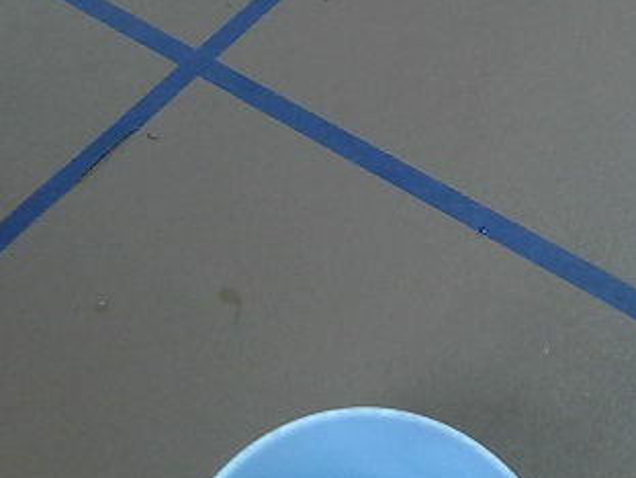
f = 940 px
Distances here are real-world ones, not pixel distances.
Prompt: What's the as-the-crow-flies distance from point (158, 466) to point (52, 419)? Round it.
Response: About 4 cm apart.

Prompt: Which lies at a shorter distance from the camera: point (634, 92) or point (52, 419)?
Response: Point (52, 419).

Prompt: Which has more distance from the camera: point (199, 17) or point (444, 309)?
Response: Point (199, 17) is the more distant one.

